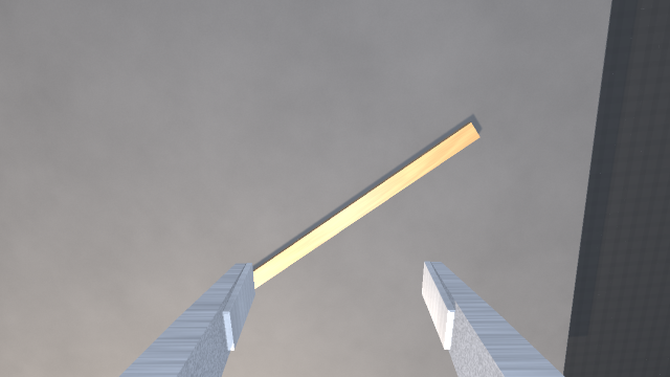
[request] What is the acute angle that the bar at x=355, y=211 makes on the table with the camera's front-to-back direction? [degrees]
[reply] 54
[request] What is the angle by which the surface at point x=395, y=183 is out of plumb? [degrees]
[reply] 89
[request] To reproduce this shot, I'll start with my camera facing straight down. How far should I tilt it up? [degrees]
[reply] 16
